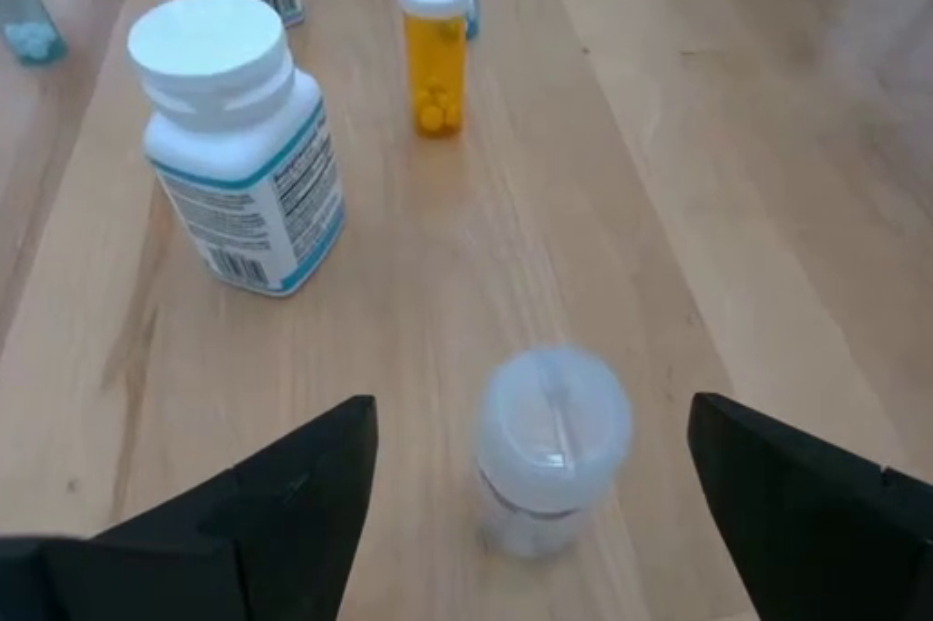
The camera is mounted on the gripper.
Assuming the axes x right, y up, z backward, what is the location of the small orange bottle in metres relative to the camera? (-0.014, 0.100, -0.228)
